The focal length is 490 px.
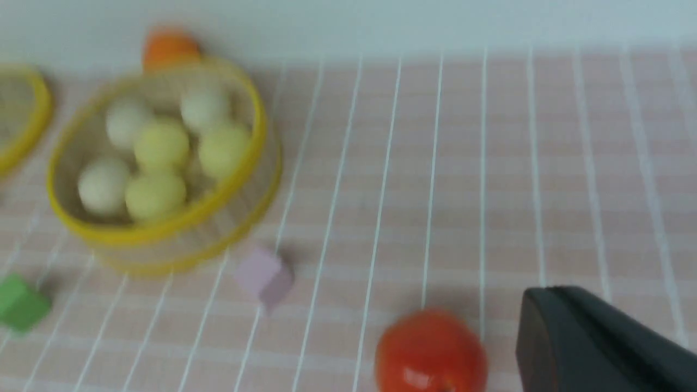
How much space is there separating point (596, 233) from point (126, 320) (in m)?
0.44

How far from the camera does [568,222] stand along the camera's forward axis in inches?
17.89

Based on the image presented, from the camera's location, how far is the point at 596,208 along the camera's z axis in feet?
1.50

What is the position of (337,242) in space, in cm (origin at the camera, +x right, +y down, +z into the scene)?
(-2.1, 3.6, 48.4)

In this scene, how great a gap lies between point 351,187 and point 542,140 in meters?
0.21

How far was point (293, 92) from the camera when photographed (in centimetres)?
62.5

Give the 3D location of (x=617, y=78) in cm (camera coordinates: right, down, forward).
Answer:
(28.3, -13.9, 54.5)

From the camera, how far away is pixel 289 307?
446mm

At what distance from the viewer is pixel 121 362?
0.44 metres

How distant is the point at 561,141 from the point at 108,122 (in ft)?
1.57

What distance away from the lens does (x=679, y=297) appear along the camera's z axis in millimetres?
392

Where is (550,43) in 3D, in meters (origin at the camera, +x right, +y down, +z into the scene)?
(0.203, -0.171, 0.527)

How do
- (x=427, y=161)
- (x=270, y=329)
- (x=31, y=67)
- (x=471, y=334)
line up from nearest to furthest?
(x=471, y=334)
(x=270, y=329)
(x=427, y=161)
(x=31, y=67)

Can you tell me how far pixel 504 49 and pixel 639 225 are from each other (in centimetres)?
23.4

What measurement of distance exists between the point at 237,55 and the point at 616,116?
43.0 centimetres

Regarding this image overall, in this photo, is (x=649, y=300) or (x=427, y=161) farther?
(x=427, y=161)

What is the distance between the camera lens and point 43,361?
1.481 ft

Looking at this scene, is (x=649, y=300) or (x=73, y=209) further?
(x=73, y=209)

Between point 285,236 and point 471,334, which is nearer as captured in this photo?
point 471,334

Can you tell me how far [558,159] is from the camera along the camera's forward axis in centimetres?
50.1

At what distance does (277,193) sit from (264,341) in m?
0.17

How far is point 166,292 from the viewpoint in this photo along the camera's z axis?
47.7 cm

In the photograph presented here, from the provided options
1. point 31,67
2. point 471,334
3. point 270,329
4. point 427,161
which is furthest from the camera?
point 31,67
